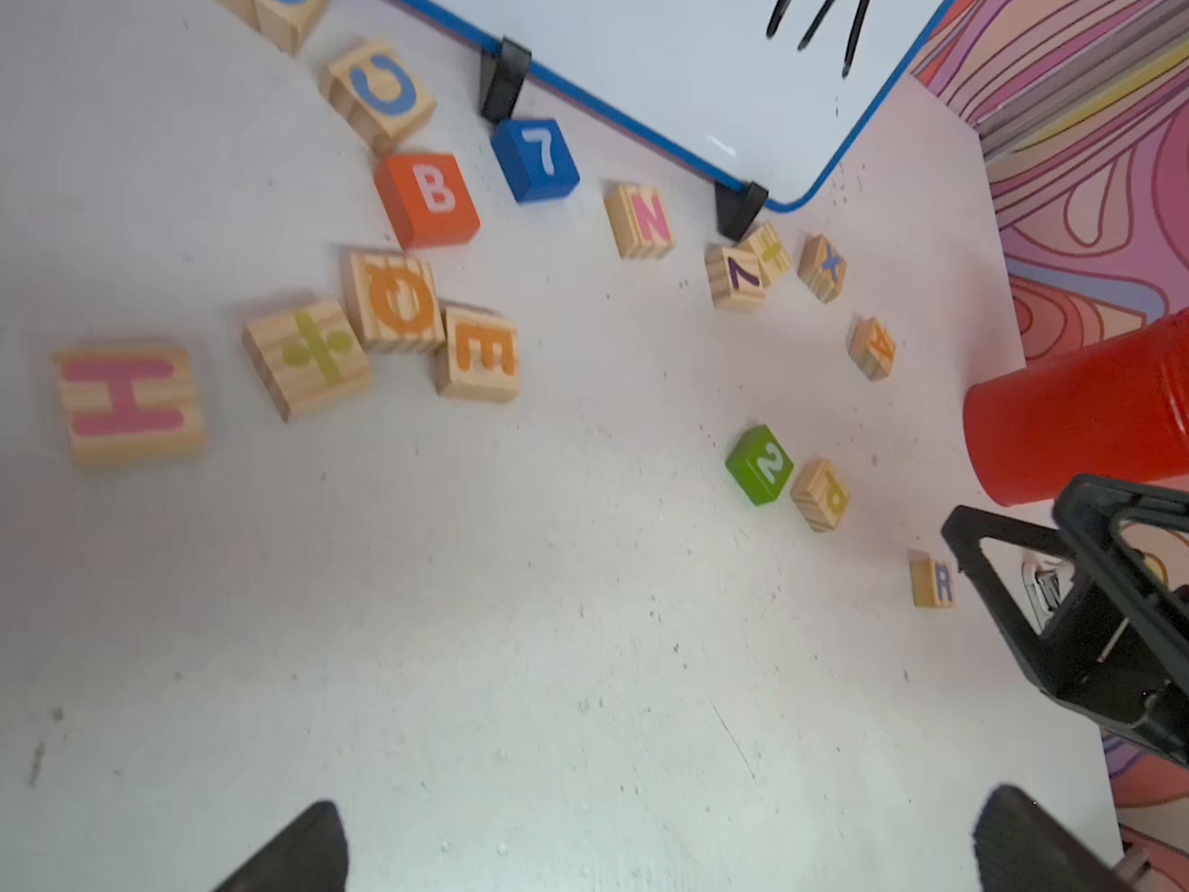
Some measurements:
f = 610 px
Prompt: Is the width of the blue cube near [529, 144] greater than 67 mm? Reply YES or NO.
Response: NO

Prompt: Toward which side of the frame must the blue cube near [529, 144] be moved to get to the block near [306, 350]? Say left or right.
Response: left

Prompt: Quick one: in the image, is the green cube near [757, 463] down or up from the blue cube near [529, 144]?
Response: down

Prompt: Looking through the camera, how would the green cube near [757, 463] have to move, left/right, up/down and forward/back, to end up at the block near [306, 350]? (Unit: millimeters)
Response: left: 172 mm, up: 29 mm and back: 125 mm

